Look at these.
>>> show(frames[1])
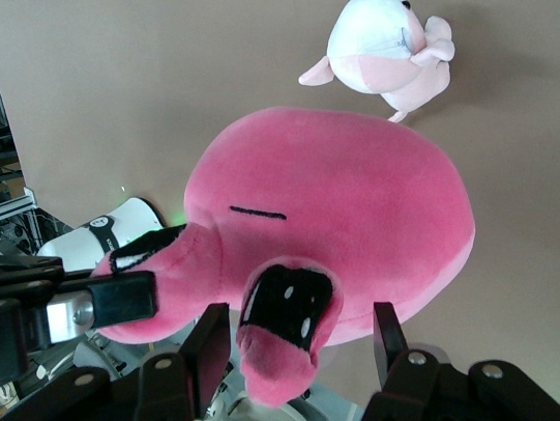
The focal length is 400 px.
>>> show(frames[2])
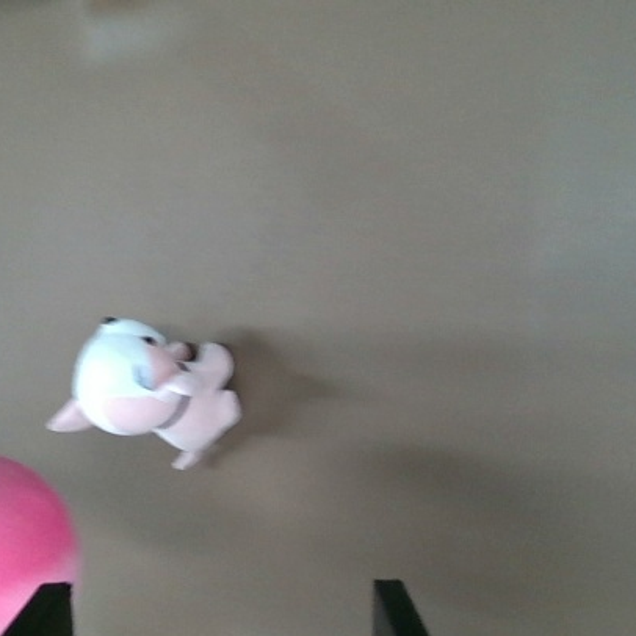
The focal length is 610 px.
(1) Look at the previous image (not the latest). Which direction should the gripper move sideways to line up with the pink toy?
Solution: Right.
